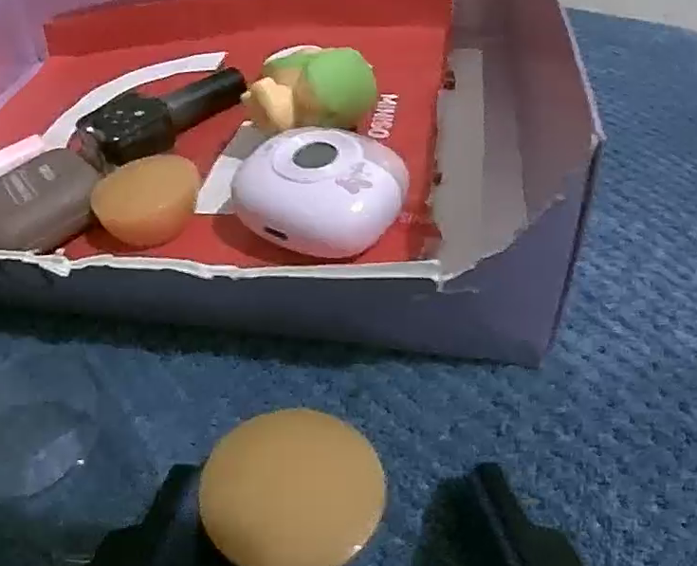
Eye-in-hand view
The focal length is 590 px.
What's the extra depth of the surface at column 625, row 46 beyond the surface at column 110, row 398?
=> 0.15m
please estimate depth for the surface at column 532, row 349
=> 0.14m
what is distance of the surface at column 287, row 560 to the camera
=> 0.10m
Guess how far the surface at column 192, row 507 is from the lens.
=> 0.10m
How much distance separates the camera from the surface at column 324, row 363?
=> 0.15m
Distance of the surface at column 58, row 453 from the lens?
=> 0.13m
Distance, the surface at column 58, row 453 to the surface at column 110, row 398?
=> 0.02m
